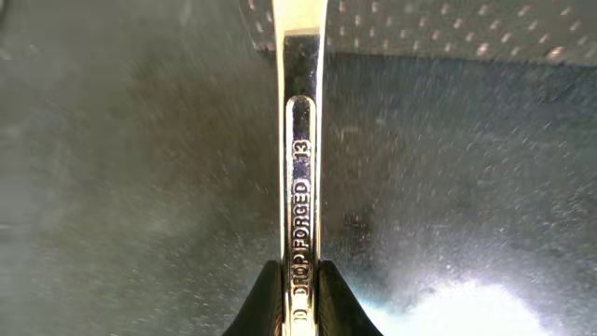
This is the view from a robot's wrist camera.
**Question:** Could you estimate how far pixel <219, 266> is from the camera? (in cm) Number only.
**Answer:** 28

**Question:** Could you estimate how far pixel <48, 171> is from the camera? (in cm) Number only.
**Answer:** 34

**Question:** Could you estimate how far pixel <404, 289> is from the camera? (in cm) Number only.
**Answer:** 24

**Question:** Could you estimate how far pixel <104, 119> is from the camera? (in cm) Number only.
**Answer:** 34

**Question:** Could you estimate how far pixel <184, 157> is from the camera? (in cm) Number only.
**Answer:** 31

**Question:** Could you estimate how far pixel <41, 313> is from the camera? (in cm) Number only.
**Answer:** 31

